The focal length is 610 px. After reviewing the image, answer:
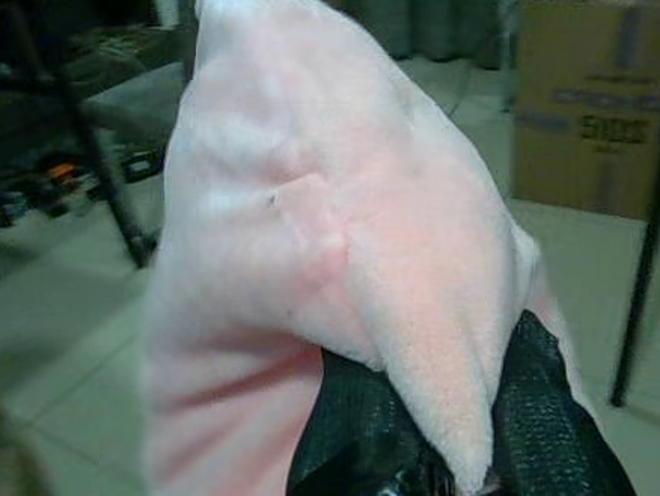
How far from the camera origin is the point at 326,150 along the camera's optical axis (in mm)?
98

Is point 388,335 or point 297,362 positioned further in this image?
point 297,362

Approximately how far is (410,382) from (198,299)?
0.058 m

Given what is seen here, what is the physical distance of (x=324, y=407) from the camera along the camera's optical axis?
0.066 m

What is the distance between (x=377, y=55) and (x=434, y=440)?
0.283 ft

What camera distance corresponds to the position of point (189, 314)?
11.6 centimetres

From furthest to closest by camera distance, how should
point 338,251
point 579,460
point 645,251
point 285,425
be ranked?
point 645,251, point 285,425, point 338,251, point 579,460

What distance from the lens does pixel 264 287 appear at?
9.1 centimetres

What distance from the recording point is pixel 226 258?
10.3 cm

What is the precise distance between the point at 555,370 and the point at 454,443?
1.6cm

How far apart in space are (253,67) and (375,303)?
6.7 cm

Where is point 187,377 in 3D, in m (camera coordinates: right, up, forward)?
(-0.028, -0.025, 0.122)

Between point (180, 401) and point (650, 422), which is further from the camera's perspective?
point (650, 422)

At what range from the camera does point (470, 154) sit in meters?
0.104

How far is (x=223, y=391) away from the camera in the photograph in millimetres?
116

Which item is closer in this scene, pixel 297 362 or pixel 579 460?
pixel 579 460

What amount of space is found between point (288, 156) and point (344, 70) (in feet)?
0.074

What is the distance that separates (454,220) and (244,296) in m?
0.035

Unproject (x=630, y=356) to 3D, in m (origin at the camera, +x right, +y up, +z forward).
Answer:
(0.455, -0.165, 0.883)

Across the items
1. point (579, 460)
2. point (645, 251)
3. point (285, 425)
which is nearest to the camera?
point (579, 460)

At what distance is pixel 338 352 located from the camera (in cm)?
7.8

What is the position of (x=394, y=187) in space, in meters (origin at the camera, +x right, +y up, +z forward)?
(0.009, 0.009, 0.088)

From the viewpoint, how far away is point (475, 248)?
7.7cm
